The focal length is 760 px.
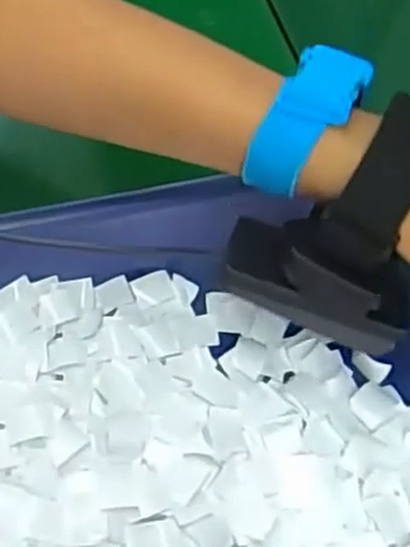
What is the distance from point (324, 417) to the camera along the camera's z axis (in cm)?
33.4

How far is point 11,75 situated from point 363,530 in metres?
0.227

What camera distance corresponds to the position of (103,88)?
0.281 metres

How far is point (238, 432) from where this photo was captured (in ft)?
1.073

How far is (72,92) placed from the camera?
0.288 m

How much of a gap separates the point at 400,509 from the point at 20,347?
0.560 feet

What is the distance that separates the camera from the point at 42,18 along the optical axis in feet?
0.918

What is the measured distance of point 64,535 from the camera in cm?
29.5

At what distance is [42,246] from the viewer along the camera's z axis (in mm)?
339

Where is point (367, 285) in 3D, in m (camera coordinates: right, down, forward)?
(0.055, 0.003, 0.268)

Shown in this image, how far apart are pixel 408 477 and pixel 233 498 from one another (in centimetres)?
7.4

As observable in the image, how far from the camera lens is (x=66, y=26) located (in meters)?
0.277

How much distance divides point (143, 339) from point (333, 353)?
0.086 m

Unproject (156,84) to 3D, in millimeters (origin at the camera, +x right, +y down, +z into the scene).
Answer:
(-18, -69, 269)

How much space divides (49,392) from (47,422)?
16mm

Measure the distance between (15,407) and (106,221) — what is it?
0.297 ft

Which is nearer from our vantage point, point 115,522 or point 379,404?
point 115,522

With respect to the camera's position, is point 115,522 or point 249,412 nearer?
point 115,522

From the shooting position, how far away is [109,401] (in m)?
0.325

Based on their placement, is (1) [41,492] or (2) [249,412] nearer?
(1) [41,492]

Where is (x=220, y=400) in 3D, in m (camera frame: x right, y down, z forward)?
(0.006, 0.053, 0.333)
